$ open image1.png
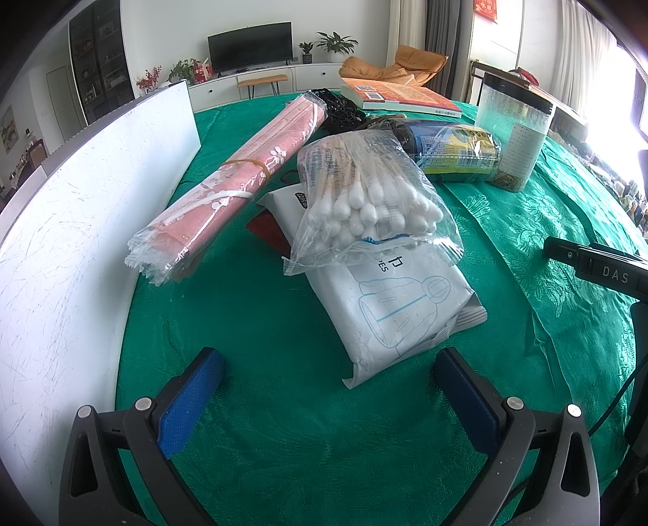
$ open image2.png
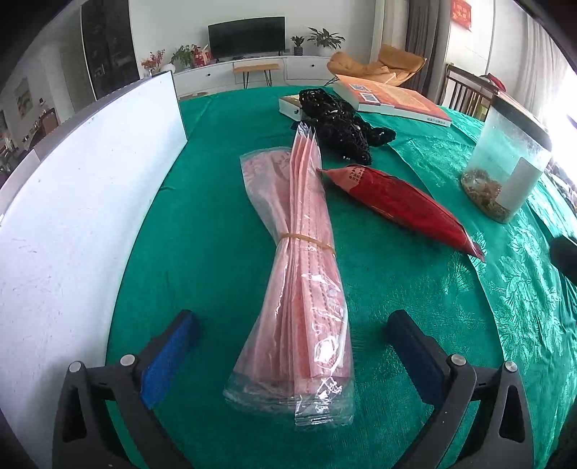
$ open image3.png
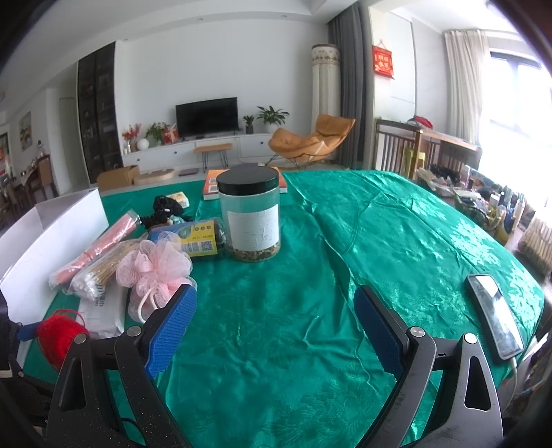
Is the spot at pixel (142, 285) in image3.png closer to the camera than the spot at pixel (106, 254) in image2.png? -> No.
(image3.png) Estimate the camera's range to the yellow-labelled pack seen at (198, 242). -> 27.2 centimeters.
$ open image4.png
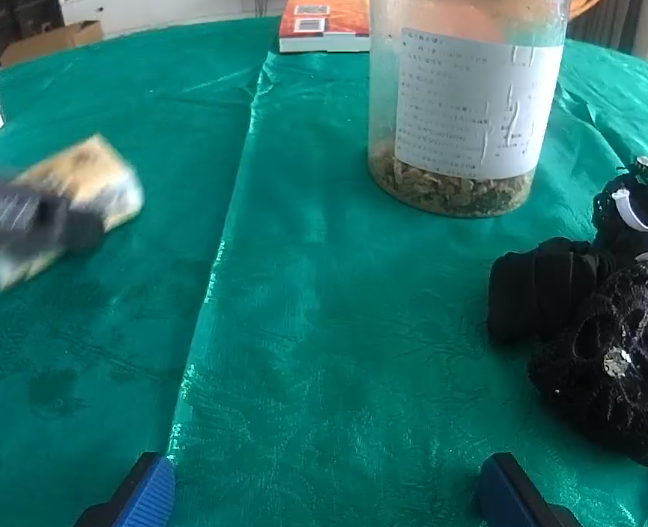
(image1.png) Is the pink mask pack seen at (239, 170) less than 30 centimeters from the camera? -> Yes.
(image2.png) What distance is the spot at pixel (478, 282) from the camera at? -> 11.8 centimeters.
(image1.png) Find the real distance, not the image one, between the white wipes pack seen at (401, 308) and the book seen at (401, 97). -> 41.7 centimeters.
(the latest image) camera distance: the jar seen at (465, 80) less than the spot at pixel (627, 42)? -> Yes.
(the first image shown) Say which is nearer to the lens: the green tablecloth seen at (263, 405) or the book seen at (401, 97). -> The green tablecloth.
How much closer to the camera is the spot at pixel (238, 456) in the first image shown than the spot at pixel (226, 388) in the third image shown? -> 6.2 centimeters.
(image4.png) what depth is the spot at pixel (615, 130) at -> 27.1 centimeters.
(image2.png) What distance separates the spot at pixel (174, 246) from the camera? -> 13.9 centimeters.
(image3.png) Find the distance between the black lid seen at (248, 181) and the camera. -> 24.8 centimeters.
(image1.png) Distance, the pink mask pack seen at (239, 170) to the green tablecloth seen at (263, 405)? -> 12.0 centimeters.
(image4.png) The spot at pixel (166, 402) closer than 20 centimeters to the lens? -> Yes.
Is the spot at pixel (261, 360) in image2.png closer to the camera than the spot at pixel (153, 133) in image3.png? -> Yes.
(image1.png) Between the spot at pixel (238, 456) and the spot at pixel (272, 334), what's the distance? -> 6.1 centimeters.
